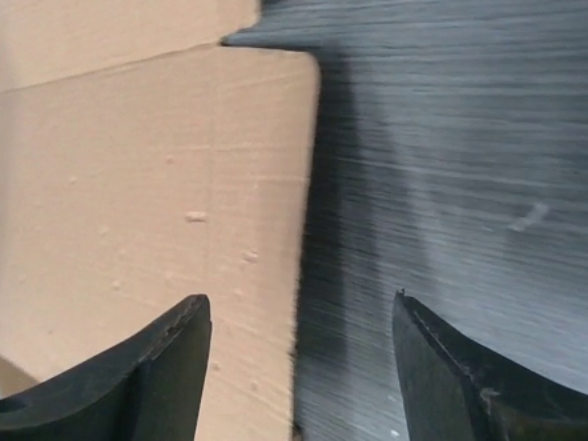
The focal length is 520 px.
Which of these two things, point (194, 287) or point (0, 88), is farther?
point (0, 88)

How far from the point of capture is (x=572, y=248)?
14.2 cm

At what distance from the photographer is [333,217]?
199 mm

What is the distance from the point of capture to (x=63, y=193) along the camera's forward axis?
0.295m

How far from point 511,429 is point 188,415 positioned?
81mm

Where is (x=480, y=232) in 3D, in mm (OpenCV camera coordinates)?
(58, 4, 160)

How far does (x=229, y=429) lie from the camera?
0.198 m

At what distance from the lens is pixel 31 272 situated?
1.050 ft

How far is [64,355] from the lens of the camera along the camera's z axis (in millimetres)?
290

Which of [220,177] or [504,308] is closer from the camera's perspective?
[504,308]

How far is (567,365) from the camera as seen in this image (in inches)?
6.04

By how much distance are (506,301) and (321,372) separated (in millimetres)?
98

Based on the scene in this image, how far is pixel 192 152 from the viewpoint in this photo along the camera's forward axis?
0.220 m

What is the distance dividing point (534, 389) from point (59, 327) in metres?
0.278

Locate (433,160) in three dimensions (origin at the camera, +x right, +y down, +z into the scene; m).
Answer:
(0.044, -0.019, 0.163)

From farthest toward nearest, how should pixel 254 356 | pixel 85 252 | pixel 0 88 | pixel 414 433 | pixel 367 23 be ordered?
1. pixel 0 88
2. pixel 85 252
3. pixel 254 356
4. pixel 367 23
5. pixel 414 433

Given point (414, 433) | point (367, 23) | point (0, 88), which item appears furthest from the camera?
point (0, 88)

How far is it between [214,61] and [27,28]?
0.559ft

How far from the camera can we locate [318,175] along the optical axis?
0.646 feet

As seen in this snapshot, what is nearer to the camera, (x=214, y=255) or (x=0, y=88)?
(x=214, y=255)

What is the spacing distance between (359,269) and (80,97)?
0.614ft

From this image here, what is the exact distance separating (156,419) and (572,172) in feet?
0.389

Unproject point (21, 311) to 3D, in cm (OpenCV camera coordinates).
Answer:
(-17.2, 5.7, 33.1)
